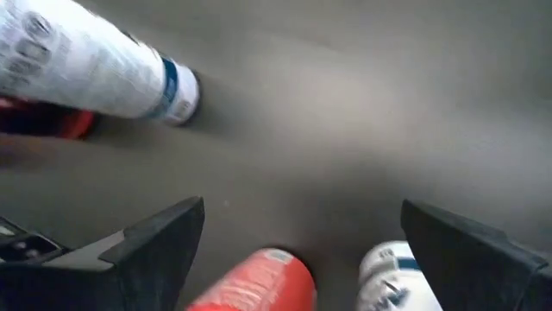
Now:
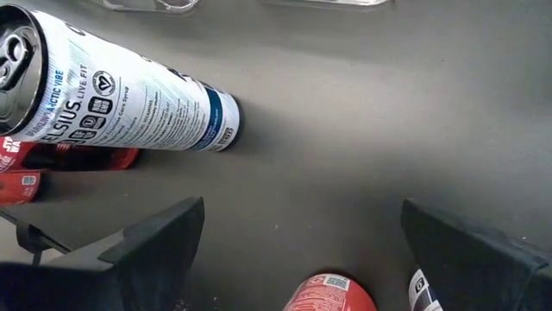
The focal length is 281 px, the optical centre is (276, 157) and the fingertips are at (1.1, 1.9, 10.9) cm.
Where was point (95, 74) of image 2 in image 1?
[27, 14]
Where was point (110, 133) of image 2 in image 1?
[48, 84]
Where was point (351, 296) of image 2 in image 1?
[290, 270]
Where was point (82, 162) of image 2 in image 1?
[27, 124]
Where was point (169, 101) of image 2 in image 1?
[116, 60]
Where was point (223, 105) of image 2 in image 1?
[179, 77]
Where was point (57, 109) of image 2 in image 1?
out of view
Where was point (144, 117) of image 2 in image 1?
[87, 73]
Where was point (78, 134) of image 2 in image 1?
[8, 79]
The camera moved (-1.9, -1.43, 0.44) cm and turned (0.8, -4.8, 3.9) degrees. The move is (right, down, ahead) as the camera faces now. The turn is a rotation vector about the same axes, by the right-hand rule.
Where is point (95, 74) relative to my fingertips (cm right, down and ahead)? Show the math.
Match in image 1: (27, 14)
Lens distortion: small
Corrected for the turn = (27, 14) rotated by (-0.8, 4.8, -3.9) degrees = (59, 43)
Disparity in x = 59 - 95 = -36 px
Pixels from centre = 59 - 276 = -217 px
Depth = (focal length × move right - pixels from centre × move ahead) / disparity = (281 × (-1.9) - (-217) × 0.44) / (-36) = (-533.9 - (-95.48)) / (-36) = -438.42 / (-36) = 12.2 cm
Right of the camera = (x - centre x) × depth / focal length = (95 - 276) × 12.2 / 281 = -7.9 cm
Down from the camera = (y - centre y) × depth / focal length = (74 - 157) × 12.2 / 281 = -3.6 cm
From the fingertips = (right, down, depth) - fingertips = (-7.9, -3.6, 12.2) - (1.1, 1.9, 10.9) = (-9.0, -5.5, 1.3) cm
Between the fingers? no
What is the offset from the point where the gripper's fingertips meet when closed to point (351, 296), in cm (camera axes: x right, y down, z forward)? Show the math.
Match in image 1: (290, 270)
Lens distortion: small
Corrected for the turn = (290, 270) rotated by (-0.8, 4.8, -3.9) degrees = (322, 274)
Disparity in x = 322 - 351 = -29 px
Pixels from centre = 322 - 276 = 46 px
Depth = (focal length × move right - pixels from centre × move ahead) / disparity = (281 × (-1.9) - 46 × 0.44) / (-29) = (-533.9 - 20.24) / (-29) = -554.14 / (-29) = 19.1 cm
Right of the camera = (x - centre x) × depth / focal length = (351 - 276) × 19.1 / 281 = 5.1 cm
Down from the camera = (y - centre y) × depth / focal length = (296 - 157) × 19.1 / 281 = 9.4 cm
From the fingertips = (right, down, depth) - fingertips = (5.1, 9.4, 19.1) - (1.1, 1.9, 10.9) = (4.0, 7.5, 8.2) cm
Between the fingers? no
